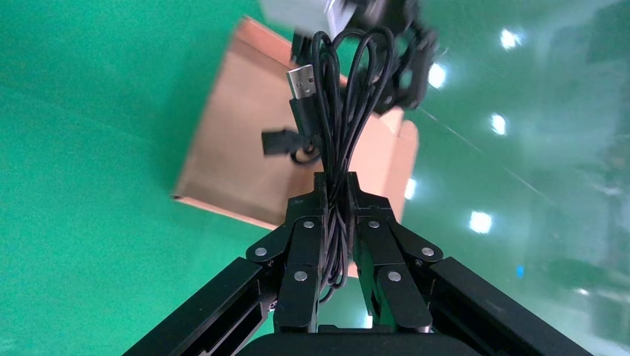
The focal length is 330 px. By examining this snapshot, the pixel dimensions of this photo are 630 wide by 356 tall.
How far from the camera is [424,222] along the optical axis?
643 millimetres

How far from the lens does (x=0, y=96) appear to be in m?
0.316

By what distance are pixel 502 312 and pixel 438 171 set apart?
628mm

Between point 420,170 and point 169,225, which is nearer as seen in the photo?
point 169,225

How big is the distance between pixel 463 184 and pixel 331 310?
0.414 metres

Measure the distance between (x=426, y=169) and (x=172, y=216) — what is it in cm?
47.2

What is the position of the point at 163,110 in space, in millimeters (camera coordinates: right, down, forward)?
(-188, -87, 395)

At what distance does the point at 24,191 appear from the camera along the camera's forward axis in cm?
32.5

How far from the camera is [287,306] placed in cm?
7.8

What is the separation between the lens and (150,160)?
387 mm

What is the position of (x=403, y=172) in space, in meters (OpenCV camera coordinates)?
(0.154, -0.016, 0.583)

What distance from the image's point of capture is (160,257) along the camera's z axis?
39.2 centimetres

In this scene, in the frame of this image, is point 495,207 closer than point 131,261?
No

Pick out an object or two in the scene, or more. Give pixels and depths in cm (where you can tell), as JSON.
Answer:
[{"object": "box", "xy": [231, 148], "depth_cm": 43.5}, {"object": "USB plug", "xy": [301, 81]}]

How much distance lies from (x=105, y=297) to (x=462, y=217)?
66.0 cm

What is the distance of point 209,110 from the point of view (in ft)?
1.382

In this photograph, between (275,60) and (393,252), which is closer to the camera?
(393,252)

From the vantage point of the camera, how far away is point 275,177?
47.0 centimetres
